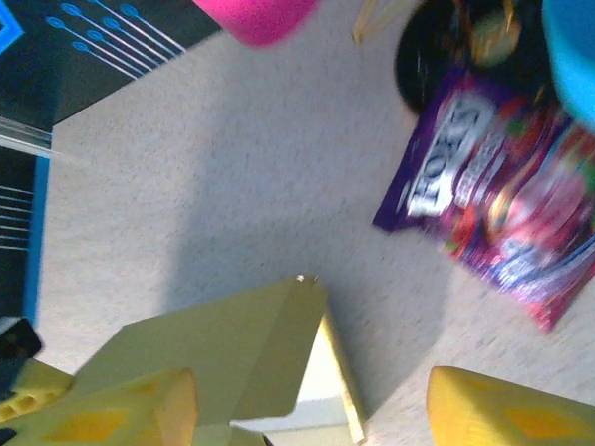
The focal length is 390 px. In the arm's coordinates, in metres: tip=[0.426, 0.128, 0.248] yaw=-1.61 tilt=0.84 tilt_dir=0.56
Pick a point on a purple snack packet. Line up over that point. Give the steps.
Purple snack packet: pixel (501, 178)
Going straight down, the gripper lands at: (480, 341)
Gap right in the image ~ 0.031 m
Gap up in the image ~ 0.104 m
Image right, in the arm's axes = (cos(yaw), sin(yaw)) = (cos(-1.61), sin(-1.61)) = (-0.039, -0.999)
Image up, in the arm's axes = (-sin(yaw), cos(yaw)) = (0.999, -0.039)
Move = gap right * image right + gap up * image up = 0.031 * (-0.039, -0.999) + 0.104 * (0.999, -0.039) = (0.103, -0.035) m
New position = tip + move = (0.426, 0.128) + (0.103, -0.035) = (0.529, 0.093) m
Distance to move = sqrt(0.103**2 + (-0.035)**2) = 0.109 m
Lined up before moving (within 0.02 m)? 0.109 >= 0.02, so no
